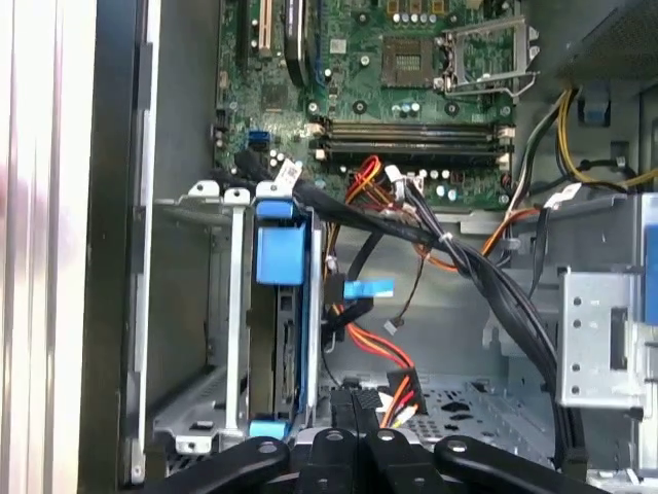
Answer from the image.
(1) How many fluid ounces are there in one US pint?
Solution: There are 16 US fluid ounces in one US pint.
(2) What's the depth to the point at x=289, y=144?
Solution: 33.6 cm.
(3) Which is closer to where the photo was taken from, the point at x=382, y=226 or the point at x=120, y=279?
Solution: The point at x=120, y=279.
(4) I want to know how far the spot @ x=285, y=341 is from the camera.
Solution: 19.8 cm.
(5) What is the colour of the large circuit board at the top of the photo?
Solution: The circuit board is green.
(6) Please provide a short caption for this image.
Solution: Interior of an open desktop computer
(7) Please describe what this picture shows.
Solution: The picture shows the inside of an open computer case viewed from above, with a motherboard at the top, bundles of cables across the middle, metal brackets on both sides, and part of a black gripper at the bottom edge.
